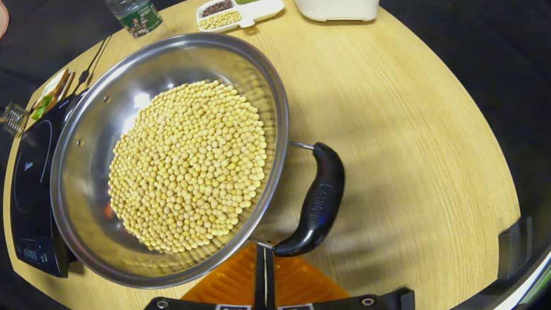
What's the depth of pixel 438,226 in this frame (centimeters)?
Around 15.2 cm.
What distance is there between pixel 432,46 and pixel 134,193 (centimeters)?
They're about 89.4 cm apart.
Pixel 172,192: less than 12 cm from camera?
No.
